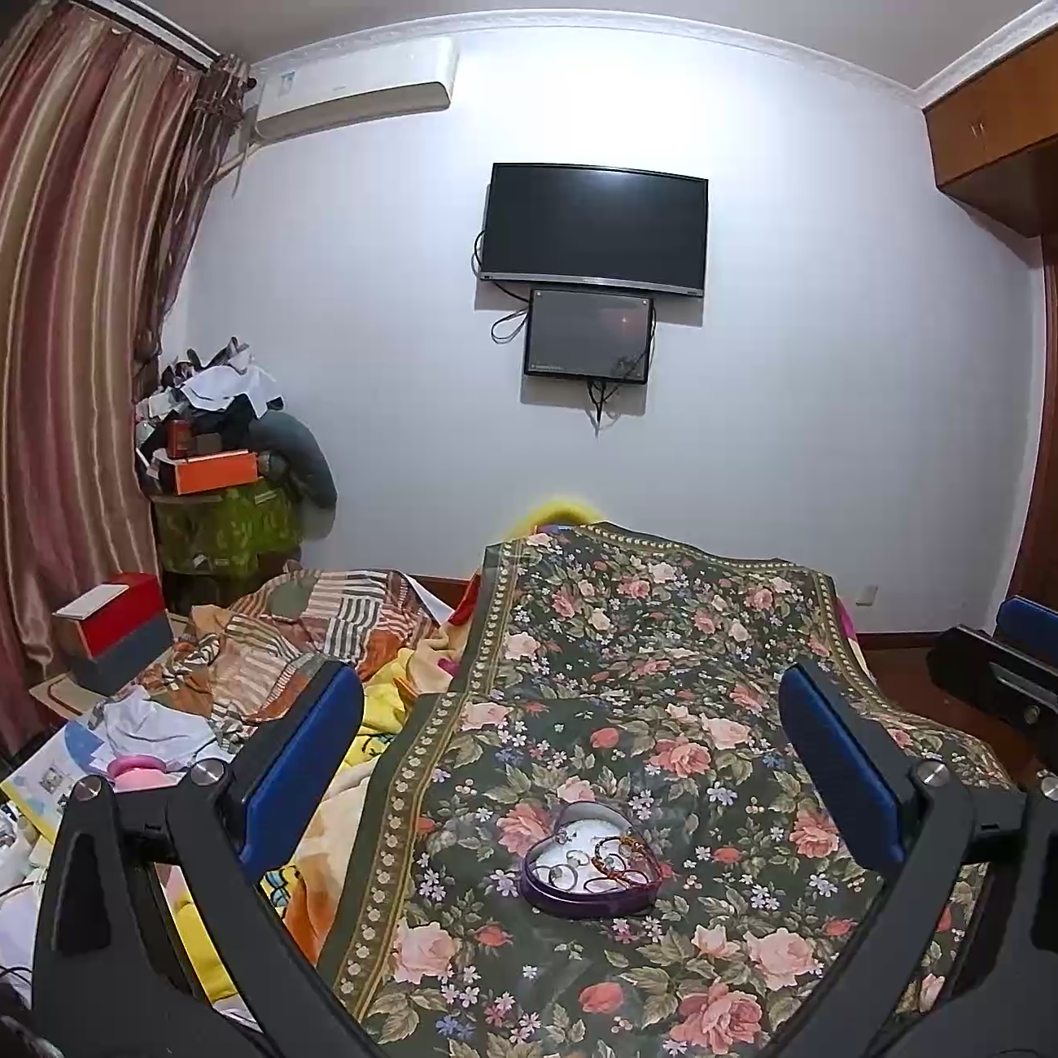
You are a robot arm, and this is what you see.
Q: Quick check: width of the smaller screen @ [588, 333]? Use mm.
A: 389 mm
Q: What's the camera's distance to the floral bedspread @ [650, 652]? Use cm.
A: 77.2 cm
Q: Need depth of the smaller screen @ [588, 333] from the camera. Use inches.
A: 59.9 in
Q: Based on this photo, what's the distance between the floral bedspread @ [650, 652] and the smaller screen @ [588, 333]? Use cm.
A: 110.8 cm
